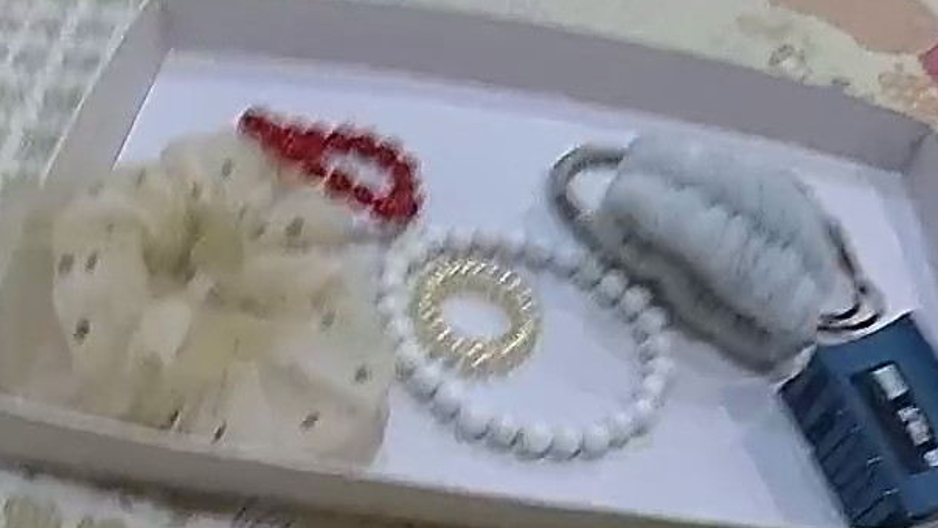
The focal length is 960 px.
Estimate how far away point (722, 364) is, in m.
0.303
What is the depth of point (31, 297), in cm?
25.8
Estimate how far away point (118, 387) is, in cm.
25.1
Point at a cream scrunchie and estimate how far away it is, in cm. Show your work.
Position in the image: (210, 300)
Opposite edges: (53, 295), (370, 295)
Span in the image = 370 - 53 = 317 px
Physical span ≈ 9.0 cm
Depth = focal length * physical span / span in the image = 960 * 9.0 / 317 = 27.3 cm
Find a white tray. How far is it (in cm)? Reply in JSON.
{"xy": [486, 97], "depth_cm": 37.2}
